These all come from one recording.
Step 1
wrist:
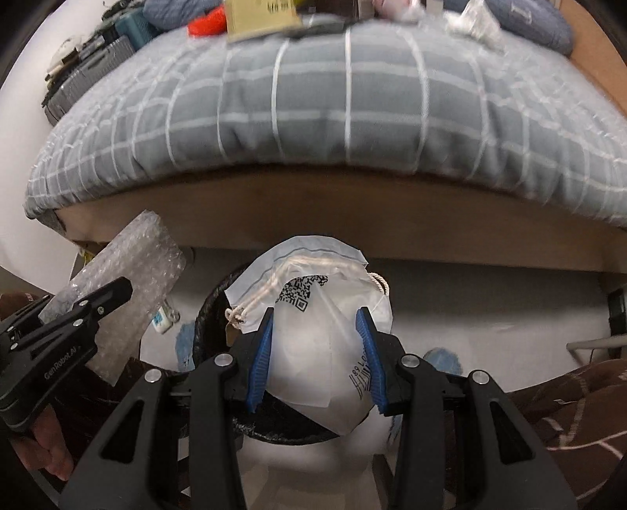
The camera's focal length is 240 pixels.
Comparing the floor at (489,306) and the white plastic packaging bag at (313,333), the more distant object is the floor.
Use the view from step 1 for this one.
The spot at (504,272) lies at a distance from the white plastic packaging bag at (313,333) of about 27.3 inches.
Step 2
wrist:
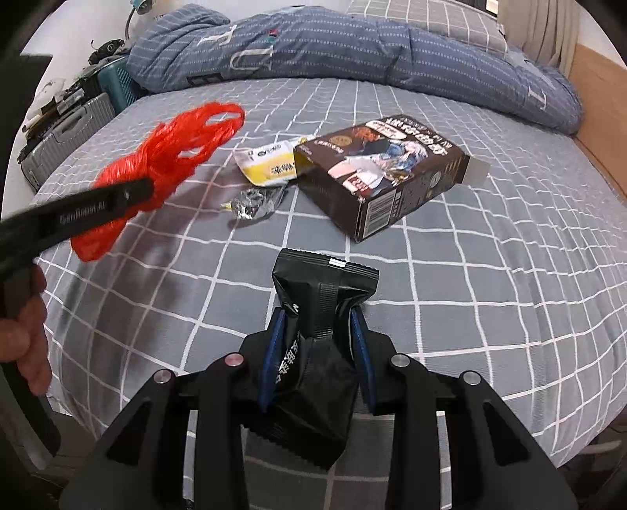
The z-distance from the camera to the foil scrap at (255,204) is 8.1 inches.
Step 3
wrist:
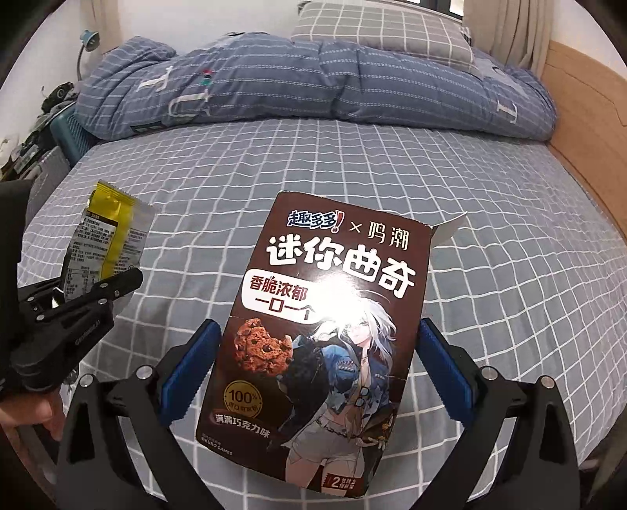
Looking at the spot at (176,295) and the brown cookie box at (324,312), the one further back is the spot at (176,295).
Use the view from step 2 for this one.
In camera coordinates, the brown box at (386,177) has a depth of 6.5 inches.
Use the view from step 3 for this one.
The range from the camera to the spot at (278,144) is 18.8 inches.
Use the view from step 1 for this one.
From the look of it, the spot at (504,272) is 21.3 inches from the camera.
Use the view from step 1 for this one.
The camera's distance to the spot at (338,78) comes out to 4.9 inches.
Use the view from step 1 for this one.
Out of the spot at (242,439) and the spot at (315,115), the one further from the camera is the spot at (242,439).
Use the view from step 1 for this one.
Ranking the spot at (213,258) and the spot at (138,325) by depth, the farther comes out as the spot at (213,258).
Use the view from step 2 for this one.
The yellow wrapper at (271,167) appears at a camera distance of 9.3 inches.
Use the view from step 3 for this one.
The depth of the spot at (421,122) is 21.6 inches.
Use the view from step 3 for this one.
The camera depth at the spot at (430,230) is 5.0 inches.
